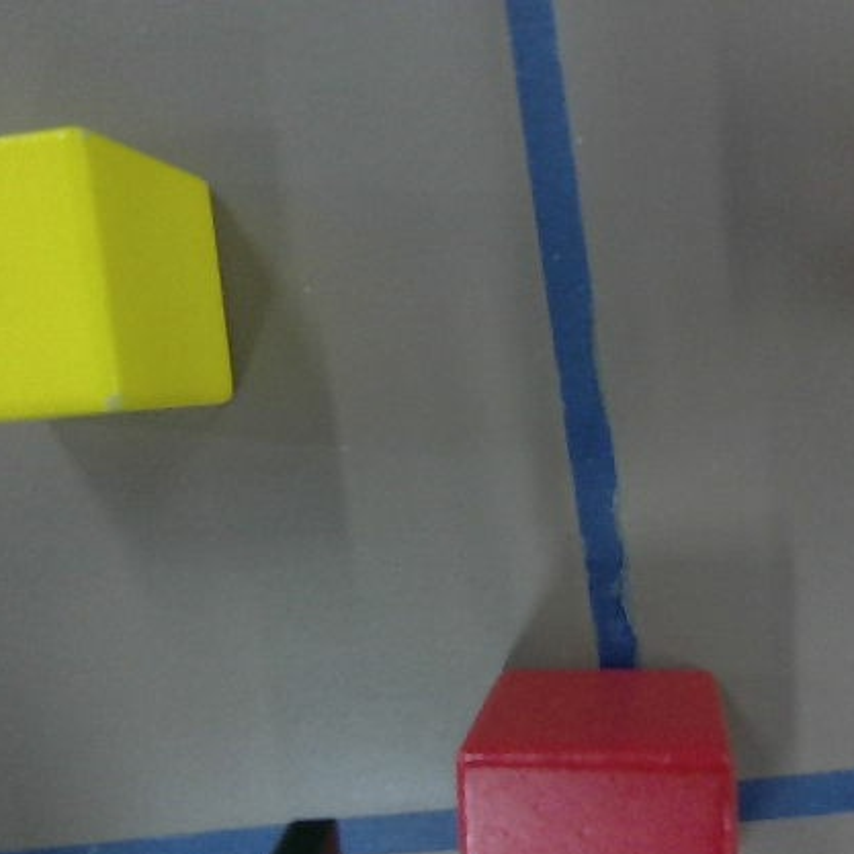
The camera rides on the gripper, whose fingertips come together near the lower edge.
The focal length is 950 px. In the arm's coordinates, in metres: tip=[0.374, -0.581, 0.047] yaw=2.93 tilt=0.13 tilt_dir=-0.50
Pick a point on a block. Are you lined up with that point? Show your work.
Block: pixel (596, 777)
Where the gripper would land: (626, 822)
Gap right in the image: about -0.005 m
Gap up in the image: about 0.008 m
Image right, in the arm's axes = (cos(yaw), sin(yaw)) = (cos(2.93), sin(2.93)) = (-0.978, 0.210)
Image up, in the arm's axes = (-sin(yaw), cos(yaw)) = (-0.210, -0.978)
Move = gap right * image right + gap up * image up = -0.005 * (-0.978, 0.210) + 0.008 * (-0.210, -0.978) = (0.003, -0.009) m
Goal = tip + move = (0.374, -0.581) + (0.003, -0.009) = (0.377, -0.590) m
Distance to move = sqrt(0.003^2 + (-0.009)^2) = 0.009 m
Lined up (within 0.02 m)? 0.009 < 0.02, so yes
